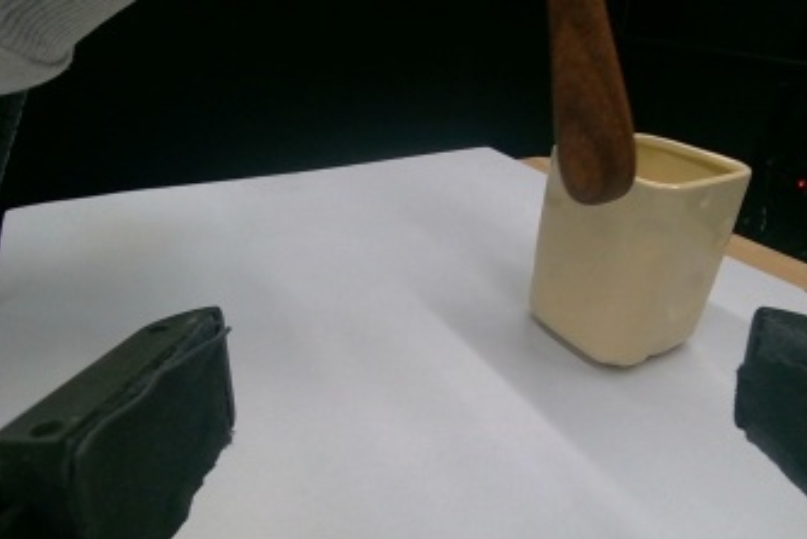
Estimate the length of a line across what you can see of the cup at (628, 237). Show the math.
Physical size ≈ 13.3 cm
Edges: (592, 357), (659, 140)
Size in the image = √((659 − 592)² + (357 − 140)²) = 227 px
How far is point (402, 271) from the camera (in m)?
0.38
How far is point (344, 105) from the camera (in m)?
0.87
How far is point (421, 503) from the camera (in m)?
0.21
